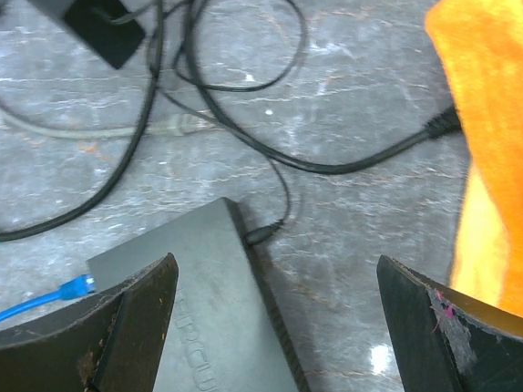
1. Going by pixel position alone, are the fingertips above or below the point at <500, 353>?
The fingertips appear above the point at <500, 353> in the shot.
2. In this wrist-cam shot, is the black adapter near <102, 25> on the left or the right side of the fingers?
Left, that's it.
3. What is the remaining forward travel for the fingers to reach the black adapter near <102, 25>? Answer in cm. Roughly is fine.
That'd be 16 cm.
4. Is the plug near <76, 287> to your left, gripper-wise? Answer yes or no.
Yes.
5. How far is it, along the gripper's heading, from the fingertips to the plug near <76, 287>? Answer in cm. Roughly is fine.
The plug near <76, 287>: 4 cm.
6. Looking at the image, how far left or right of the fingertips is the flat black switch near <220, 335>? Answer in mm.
Maybe 33 mm to the left.
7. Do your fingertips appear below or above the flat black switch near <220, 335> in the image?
In the image, the fingertips are above the flat black switch near <220, 335>.
